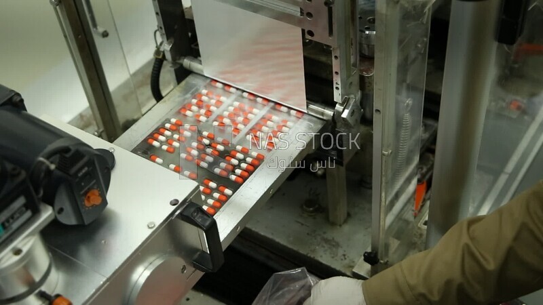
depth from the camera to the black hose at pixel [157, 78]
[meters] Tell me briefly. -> Estimated at 1.57 metres.
